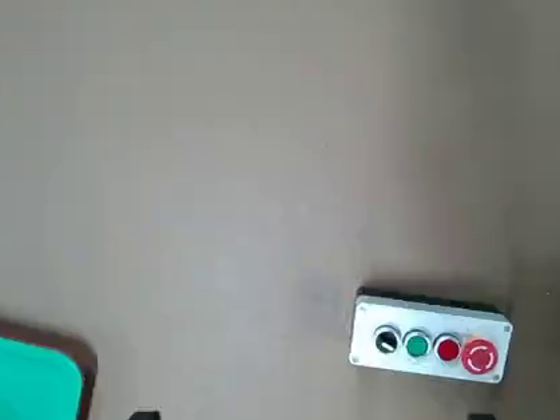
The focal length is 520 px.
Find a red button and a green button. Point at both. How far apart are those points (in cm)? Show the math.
Red button: pixel (479, 352), depth ≈ 54.8 cm
Green button: pixel (416, 343), depth ≈ 55.4 cm
Offset in the image plane ≈ 6.6 cm
Depth offset = 55.4 - 54.8 = 0.6 cm
Total distance = sqrt(offset in the image plane^2 + depth offset^2) = sqrt(6.6^2 + 0.6^2) = 6.6 cm
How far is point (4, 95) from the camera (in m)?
0.580
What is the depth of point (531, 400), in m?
0.648
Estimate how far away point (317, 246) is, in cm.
61.3
